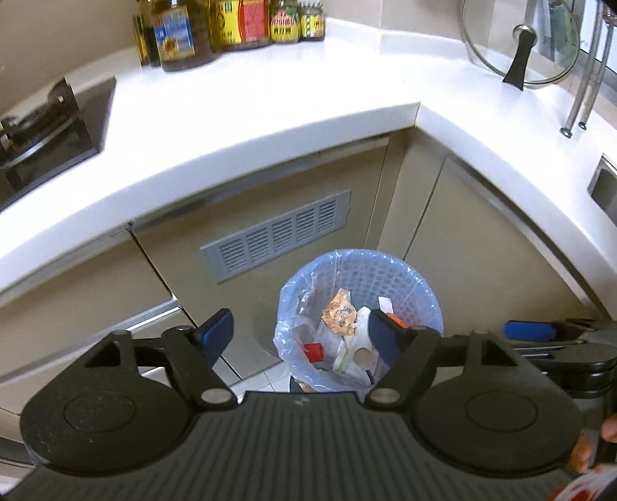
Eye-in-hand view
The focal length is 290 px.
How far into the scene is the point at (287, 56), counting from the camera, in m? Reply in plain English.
The point at (287, 56) sits about 0.445 metres away.
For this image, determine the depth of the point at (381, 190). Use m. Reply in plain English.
I'd estimate 0.452 metres.
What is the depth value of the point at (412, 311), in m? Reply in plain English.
0.443 metres or so.
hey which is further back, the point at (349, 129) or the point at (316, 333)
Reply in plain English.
The point at (316, 333) is further away.
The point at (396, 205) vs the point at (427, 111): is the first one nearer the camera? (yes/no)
no
